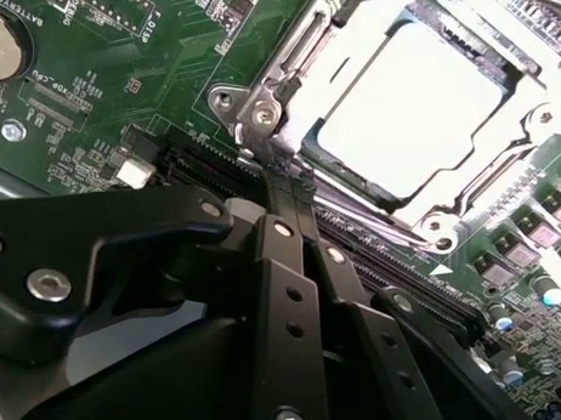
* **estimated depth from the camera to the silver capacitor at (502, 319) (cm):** 18
